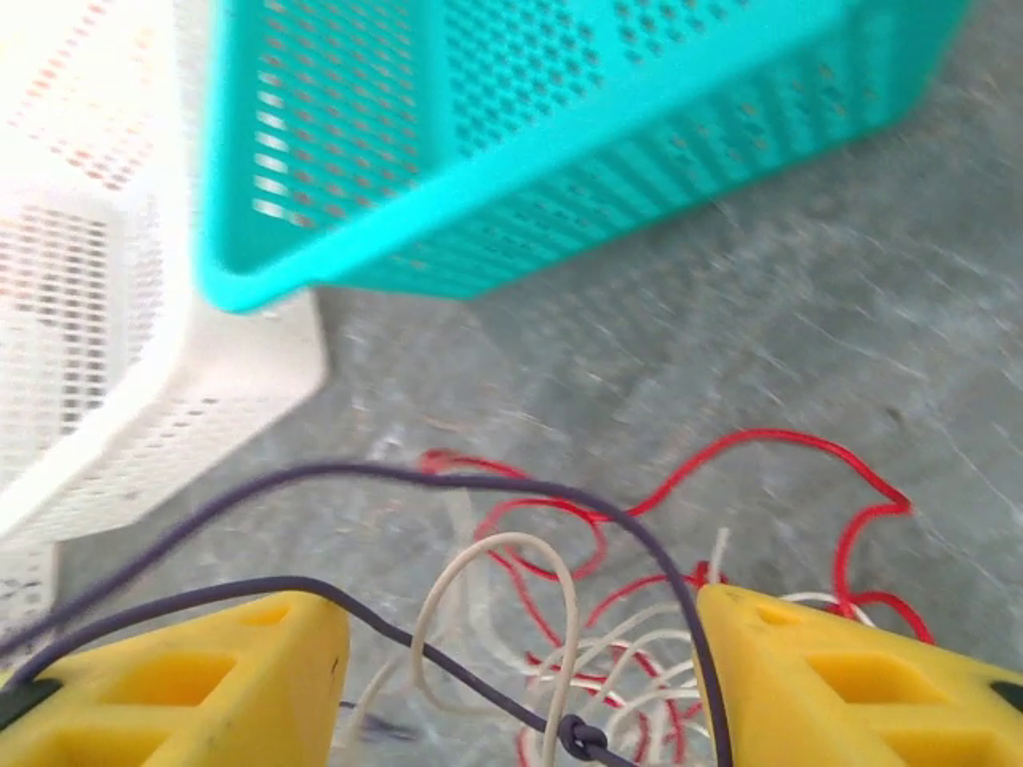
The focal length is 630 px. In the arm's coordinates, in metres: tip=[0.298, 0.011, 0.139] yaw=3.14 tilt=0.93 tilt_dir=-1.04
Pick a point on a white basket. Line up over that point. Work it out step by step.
White basket: at (133, 384)
Going straight down, the gripper lands at: (748, 592)
Error right in the image ≈ -0.176 m
Error up in the image ≈ 0.071 m
Image right, in the arm's axes = (cos(yaw), sin(yaw)) = (cos(3.14), sin(3.14)) = (-1.000, 0.002)
Image up, in the arm's axes = (-sin(yaw), cos(yaw)) = (-0.002, -1.000)
Move = error right × image right + error up × image up = -0.176 × (-1.000, 0.002) + 0.071 × (-0.002, -1.000) = (0.176, -0.071) m
Goal = tip + move = (0.298, 0.011) + (0.176, -0.071) = (0.474, -0.060) m
Length of the move = √(0.176² + (-0.071)²) = 0.190 m
Already lined up (within 0.02 m)? 0.190 ≥ 0.02, so no
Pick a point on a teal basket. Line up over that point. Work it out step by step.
Teal basket: at (432, 147)
Going straight down, the gripper lands at: (748, 592)
Error right in the image ≈ -0.125 m
Error up in the image ≈ 0.207 m
Image right, in the arm's axes = (cos(yaw), sin(yaw)) = (cos(3.14), sin(3.14)) = (-1.000, 0.002)
Image up, in the arm's axes = (-sin(yaw), cos(yaw)) = (-0.002, -1.000)
Move = error right × image right + error up × image up = -0.125 × (-1.000, 0.002) + 0.207 × (-0.002, -1.000) = (0.125, -0.207) m
Goal = tip + move = (0.298, 0.011) + (0.125, -0.207) = (0.423, -0.196) m
Length of the move = √(0.125² + (-0.207)²) = 0.242 m
Already lined up (within 0.02 m)? 0.242 ≥ 0.02, so no
